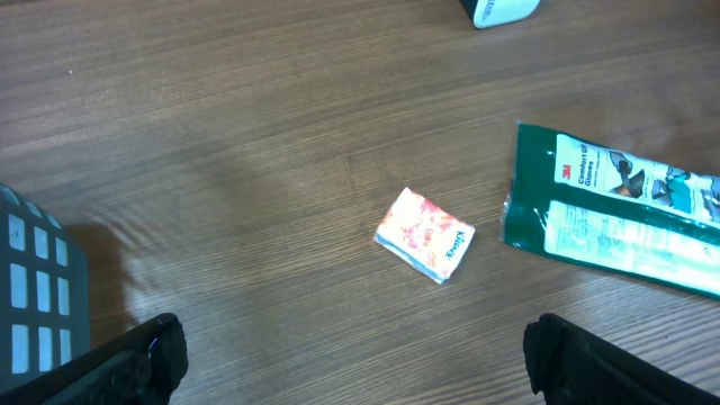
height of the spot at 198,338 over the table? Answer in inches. ~0.0 in
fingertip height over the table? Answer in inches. ~8.9 in
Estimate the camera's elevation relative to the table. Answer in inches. ~12.9 in
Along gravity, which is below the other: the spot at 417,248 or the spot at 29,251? The spot at 417,248
